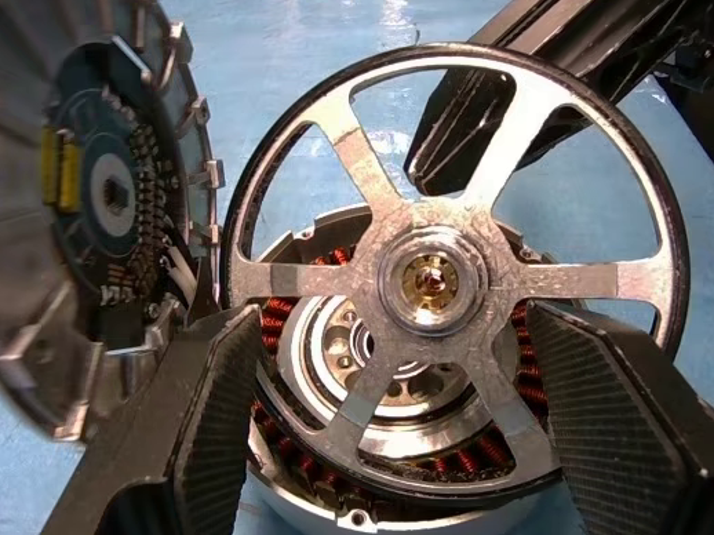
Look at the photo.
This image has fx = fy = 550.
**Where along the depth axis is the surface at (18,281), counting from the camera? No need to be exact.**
Maybe 7 centimeters.

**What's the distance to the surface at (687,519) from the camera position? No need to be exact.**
6 centimeters or so.

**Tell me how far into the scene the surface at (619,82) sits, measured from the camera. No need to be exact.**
I'd estimate 11 centimeters.

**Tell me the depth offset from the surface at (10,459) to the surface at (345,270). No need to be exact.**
Depth difference is -5 centimeters.

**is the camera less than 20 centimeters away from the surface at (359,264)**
Yes.

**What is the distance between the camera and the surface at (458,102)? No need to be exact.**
Approximately 11 centimeters.

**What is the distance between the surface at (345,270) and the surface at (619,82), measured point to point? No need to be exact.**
Estimated: 7 centimeters.

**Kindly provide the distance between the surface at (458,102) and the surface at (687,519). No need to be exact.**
Roughly 8 centimeters in a straight line.

